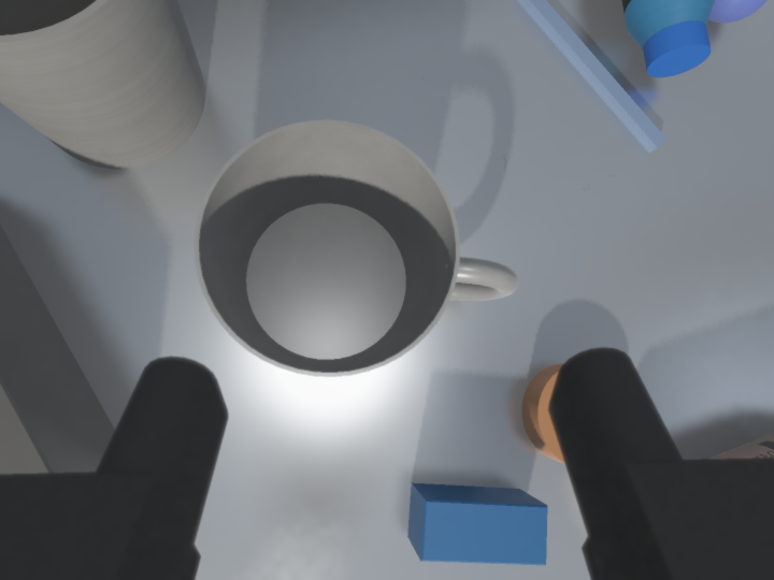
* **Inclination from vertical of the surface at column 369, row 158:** 4°
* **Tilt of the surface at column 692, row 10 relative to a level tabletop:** 25°
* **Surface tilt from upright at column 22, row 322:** 0°
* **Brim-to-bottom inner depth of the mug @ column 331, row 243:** 0.072 meters
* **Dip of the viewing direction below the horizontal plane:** 78°
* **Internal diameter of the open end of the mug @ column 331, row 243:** 0.088 meters
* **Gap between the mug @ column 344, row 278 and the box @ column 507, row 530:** 0.061 meters
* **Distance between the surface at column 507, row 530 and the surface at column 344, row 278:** 0.132 meters
